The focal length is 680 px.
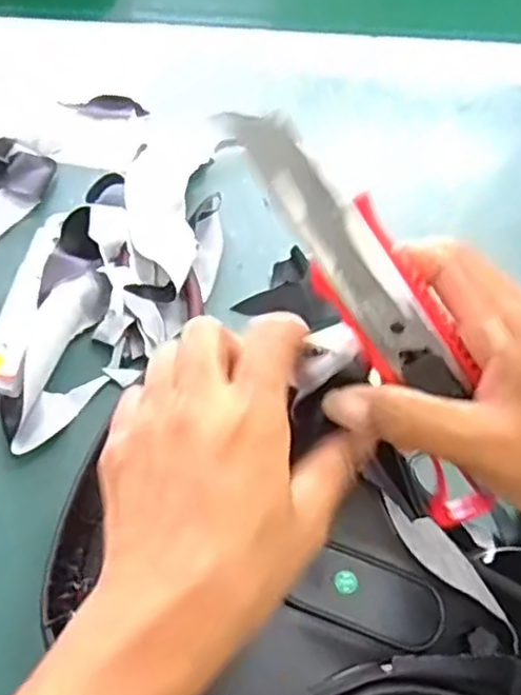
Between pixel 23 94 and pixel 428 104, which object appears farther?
pixel 428 104

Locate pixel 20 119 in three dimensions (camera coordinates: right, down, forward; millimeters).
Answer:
(-162, -151, 458)

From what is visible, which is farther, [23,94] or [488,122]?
[488,122]

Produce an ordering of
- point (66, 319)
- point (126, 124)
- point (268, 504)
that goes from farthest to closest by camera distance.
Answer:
point (126, 124)
point (66, 319)
point (268, 504)

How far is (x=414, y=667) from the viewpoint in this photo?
277mm

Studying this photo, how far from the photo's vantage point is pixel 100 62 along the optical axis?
1.629ft

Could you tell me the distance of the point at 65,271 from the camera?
38.5cm

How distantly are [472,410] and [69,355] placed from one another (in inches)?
8.90

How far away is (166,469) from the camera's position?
0.22m

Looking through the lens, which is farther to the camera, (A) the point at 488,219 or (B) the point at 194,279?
(A) the point at 488,219

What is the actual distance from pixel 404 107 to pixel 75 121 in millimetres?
226

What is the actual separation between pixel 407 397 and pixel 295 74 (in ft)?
1.08

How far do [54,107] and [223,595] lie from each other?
37.6 cm

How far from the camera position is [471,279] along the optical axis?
0.808ft

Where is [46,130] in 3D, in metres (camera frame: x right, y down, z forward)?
(-0.143, -0.142, 0.454)

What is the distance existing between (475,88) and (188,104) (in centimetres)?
20.5

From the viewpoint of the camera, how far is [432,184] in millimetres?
498

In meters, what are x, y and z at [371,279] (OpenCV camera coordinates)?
(0.036, -0.022, 0.248)

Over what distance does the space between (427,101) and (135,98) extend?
20.4 centimetres

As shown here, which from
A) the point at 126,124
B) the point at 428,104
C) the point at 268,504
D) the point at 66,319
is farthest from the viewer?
the point at 428,104

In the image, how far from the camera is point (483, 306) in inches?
9.56

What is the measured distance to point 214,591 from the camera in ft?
0.67

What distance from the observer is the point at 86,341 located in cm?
38.3
